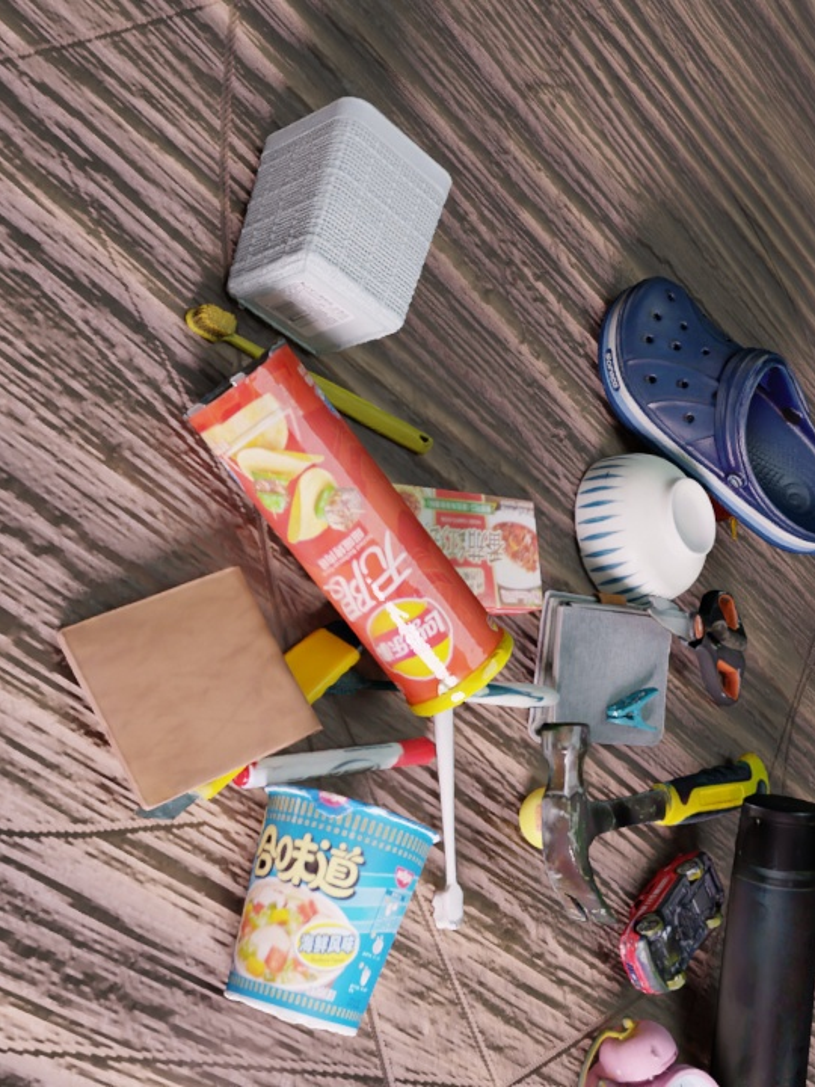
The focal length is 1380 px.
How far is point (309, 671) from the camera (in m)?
0.74
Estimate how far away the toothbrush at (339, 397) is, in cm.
82.7
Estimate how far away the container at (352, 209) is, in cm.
80.7
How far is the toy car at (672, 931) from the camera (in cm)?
96.8
